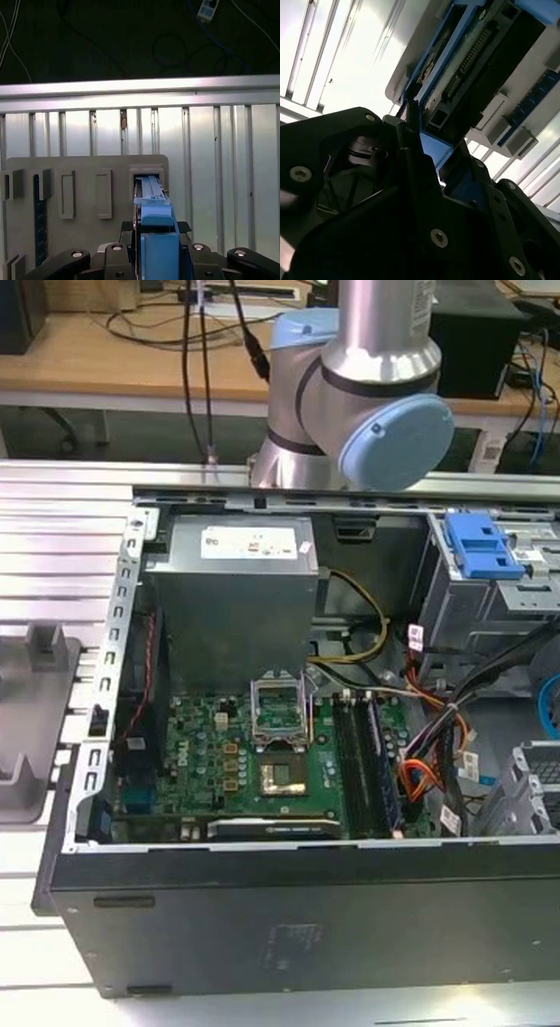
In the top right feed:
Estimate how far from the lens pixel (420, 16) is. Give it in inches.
9.6 inches
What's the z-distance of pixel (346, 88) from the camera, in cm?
28.3 centimetres
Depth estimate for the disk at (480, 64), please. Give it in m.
0.108 metres
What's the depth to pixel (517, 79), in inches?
10.8 inches
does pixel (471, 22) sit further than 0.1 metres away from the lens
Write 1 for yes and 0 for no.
1
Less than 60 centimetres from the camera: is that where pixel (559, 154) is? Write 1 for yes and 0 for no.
1
